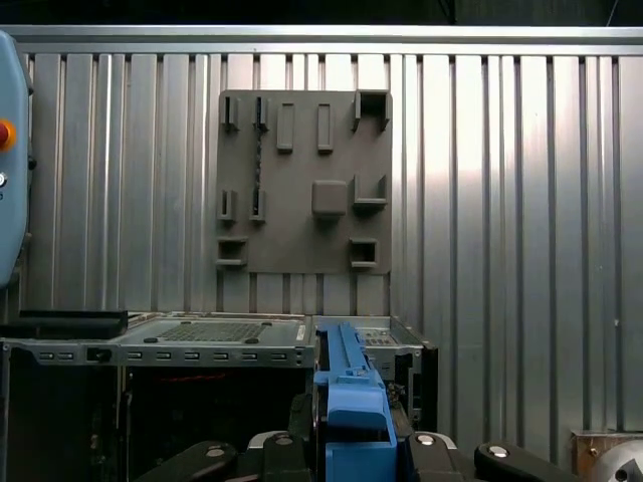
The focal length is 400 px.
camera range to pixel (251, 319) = 42.1 cm
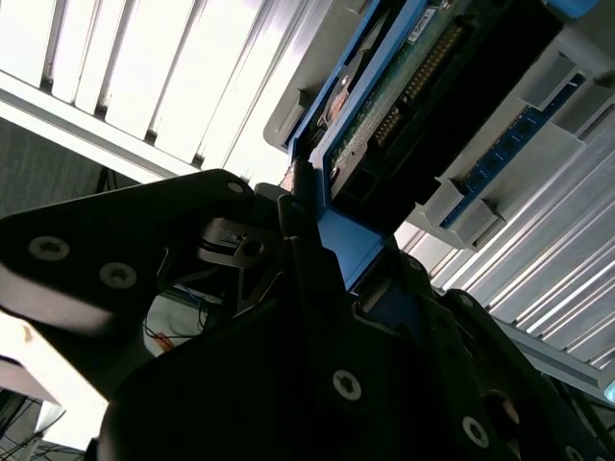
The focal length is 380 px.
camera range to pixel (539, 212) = 32.6 cm
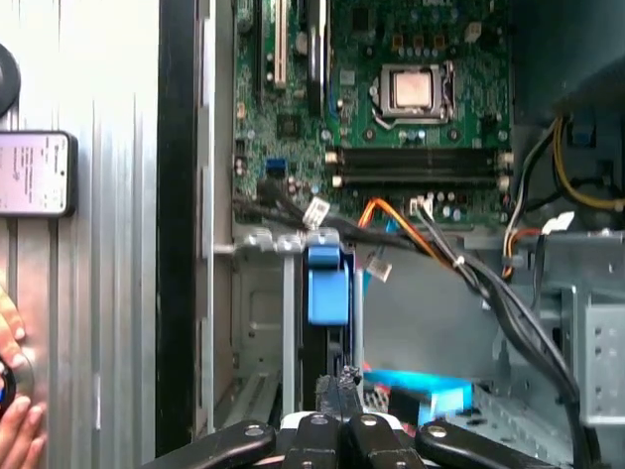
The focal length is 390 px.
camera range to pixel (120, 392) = 36.3 cm
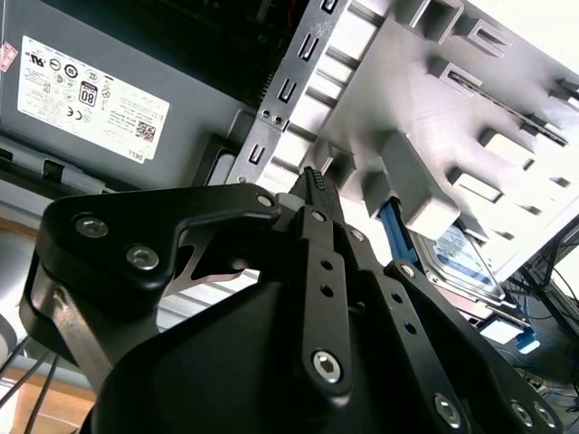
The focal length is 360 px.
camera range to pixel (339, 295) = 8.4 cm
